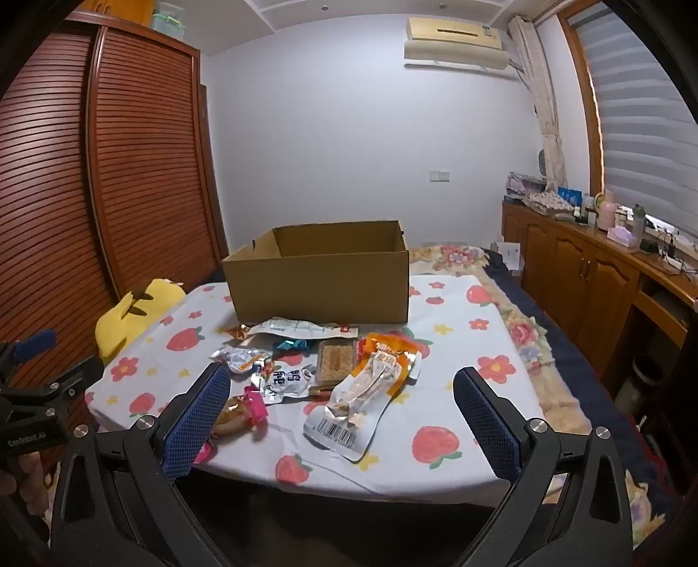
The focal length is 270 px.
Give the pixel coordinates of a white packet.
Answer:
(284, 382)

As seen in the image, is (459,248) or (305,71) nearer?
(459,248)

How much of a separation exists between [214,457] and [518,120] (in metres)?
2.694

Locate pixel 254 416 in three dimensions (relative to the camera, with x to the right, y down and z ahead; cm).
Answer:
(-9.5, 13.7, 25.5)

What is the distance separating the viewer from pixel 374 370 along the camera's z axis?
0.950 ft

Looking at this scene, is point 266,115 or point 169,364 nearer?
point 169,364

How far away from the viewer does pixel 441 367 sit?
12.74 inches

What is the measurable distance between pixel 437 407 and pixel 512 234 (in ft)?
7.002

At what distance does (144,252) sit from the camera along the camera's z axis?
83.4cm

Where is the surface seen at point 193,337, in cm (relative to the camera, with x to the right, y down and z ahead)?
(-27.5, 8.8, 43.6)

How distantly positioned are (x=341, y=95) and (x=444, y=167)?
101.9 centimetres

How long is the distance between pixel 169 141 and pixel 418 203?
6.068 feet

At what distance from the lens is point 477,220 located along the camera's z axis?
2.072m

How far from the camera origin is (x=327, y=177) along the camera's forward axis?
2.059 m

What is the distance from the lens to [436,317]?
0.432 meters

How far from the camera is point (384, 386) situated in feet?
0.891

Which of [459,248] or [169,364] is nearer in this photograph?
[169,364]

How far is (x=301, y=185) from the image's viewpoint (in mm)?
2104
